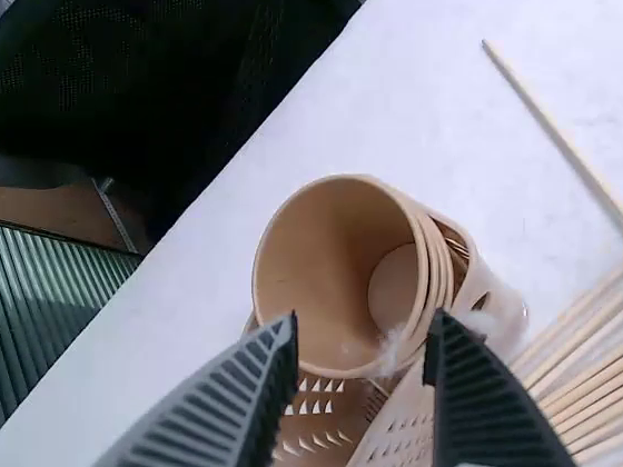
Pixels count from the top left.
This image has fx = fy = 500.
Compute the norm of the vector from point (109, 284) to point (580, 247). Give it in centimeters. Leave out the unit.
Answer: 92.8
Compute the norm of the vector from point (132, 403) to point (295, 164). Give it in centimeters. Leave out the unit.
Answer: 26.1
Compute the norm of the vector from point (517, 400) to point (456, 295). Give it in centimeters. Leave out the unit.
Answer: 9.2
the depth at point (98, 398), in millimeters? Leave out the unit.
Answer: 483
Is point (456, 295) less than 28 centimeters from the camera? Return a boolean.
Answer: True
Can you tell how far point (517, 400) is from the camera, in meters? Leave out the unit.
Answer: 0.095
